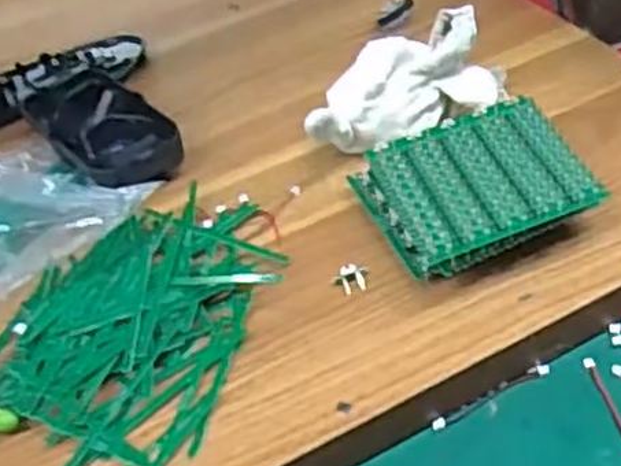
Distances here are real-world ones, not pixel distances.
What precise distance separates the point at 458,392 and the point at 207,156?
20.5cm

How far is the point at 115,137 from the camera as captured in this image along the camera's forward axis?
0.512 meters

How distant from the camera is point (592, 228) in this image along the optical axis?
1.350 feet

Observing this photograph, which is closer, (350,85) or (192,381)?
(192,381)

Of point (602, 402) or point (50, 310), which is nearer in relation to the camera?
point (602, 402)

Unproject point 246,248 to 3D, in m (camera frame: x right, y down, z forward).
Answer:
(-0.030, 0.008, 0.452)

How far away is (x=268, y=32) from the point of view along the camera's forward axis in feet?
1.995

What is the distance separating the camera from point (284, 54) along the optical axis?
583 millimetres

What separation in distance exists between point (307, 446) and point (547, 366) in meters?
0.112

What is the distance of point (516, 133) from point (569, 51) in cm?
13.6

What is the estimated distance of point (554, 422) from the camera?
0.368 metres

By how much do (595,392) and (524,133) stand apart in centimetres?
12.9

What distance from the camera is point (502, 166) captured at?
0.408m

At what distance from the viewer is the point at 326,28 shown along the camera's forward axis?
599 millimetres

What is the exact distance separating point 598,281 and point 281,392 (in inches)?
5.80

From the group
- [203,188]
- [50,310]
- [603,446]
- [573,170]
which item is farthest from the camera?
[203,188]

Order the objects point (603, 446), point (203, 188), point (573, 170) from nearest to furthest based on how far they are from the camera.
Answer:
1. point (603, 446)
2. point (573, 170)
3. point (203, 188)

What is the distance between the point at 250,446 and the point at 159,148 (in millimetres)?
192

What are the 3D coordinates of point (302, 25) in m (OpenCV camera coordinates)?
(-0.004, -0.137, 0.608)

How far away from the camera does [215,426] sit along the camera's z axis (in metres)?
0.381

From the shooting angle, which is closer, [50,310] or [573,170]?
[573,170]

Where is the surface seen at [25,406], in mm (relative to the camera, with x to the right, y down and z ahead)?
(-117, 74, 407)

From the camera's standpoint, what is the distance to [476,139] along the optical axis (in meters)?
0.425
